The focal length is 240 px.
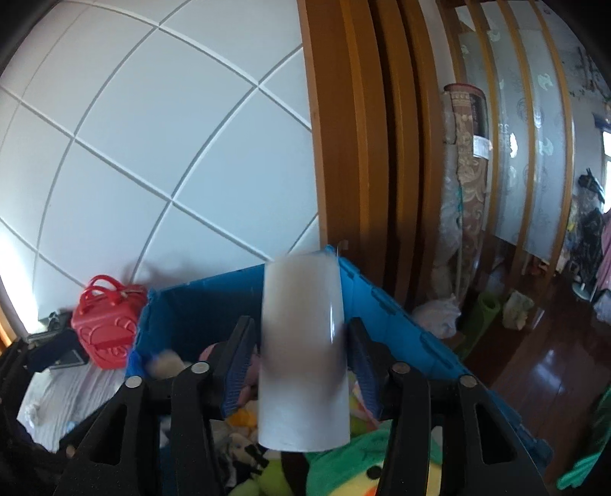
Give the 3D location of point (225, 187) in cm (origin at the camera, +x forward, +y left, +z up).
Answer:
(64.7, 22.3, 21.5)

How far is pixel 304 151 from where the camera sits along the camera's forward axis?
68.5 centimetres

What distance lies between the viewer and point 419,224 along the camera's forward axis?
814 millimetres

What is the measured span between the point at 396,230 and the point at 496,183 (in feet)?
2.328

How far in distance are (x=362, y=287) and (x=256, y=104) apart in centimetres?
58.7

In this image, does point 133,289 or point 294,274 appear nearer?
point 294,274

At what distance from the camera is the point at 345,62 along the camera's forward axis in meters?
0.491

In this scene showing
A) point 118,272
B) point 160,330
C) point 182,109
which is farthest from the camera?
point 118,272

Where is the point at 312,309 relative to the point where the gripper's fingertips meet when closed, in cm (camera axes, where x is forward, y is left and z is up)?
(-3.6, -0.4, 1.7)

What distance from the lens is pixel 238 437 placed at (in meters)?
0.253

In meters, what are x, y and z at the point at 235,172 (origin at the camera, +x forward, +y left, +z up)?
(0.640, 0.191, 0.261)

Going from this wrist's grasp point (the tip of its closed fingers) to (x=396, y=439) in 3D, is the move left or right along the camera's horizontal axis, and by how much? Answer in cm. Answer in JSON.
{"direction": "right", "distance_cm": 2.4}

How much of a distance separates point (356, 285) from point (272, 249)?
434 mm

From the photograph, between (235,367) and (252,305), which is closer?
(235,367)

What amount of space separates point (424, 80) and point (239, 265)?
921 millimetres

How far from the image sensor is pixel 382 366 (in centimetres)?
7.7

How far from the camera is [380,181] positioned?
650 mm

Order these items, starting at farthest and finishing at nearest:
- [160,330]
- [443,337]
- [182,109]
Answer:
[443,337]
[182,109]
[160,330]

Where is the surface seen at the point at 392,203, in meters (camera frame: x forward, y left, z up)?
(0.732, -0.307, 0.191)

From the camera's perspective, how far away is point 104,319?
473mm

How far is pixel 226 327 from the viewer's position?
50.7 centimetres

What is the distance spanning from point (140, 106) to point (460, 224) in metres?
1.235

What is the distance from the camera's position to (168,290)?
436mm

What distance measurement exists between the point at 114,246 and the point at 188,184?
31.9cm

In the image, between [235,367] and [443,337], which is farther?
[443,337]

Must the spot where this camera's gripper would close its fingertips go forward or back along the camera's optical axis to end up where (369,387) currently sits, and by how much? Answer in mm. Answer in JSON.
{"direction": "back", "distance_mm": 56}

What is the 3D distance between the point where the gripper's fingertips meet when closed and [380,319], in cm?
25.5
